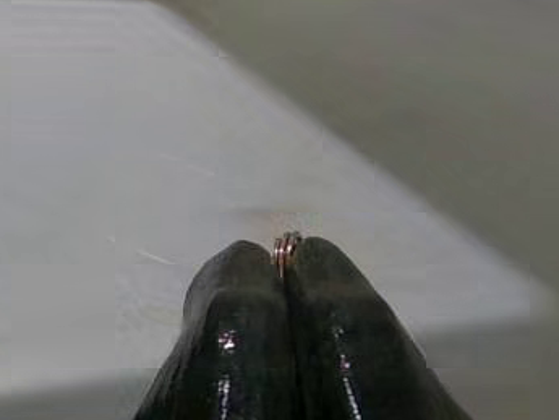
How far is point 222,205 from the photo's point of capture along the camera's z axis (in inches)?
15.31

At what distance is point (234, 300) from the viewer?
0.240ft

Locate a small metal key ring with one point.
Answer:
(284, 244)

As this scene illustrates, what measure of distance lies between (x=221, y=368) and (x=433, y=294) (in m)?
0.286

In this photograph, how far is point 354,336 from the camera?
69 mm

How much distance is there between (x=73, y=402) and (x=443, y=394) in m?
0.190

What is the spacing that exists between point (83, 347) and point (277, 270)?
18.0 cm

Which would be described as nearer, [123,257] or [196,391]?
[196,391]

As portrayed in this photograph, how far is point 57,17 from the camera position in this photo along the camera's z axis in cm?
83.0

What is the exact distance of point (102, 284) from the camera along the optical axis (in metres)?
0.288

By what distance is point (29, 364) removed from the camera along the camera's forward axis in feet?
0.768

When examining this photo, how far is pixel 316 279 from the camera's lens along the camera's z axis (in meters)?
0.081

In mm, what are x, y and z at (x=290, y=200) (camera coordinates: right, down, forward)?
(6, -6, 412)

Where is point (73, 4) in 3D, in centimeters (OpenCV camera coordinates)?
(-27.4, -27.3, 85.6)

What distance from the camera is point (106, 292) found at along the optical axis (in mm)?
282

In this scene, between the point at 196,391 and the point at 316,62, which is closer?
the point at 196,391

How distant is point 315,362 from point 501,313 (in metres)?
0.288

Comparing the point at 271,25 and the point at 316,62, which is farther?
the point at 271,25
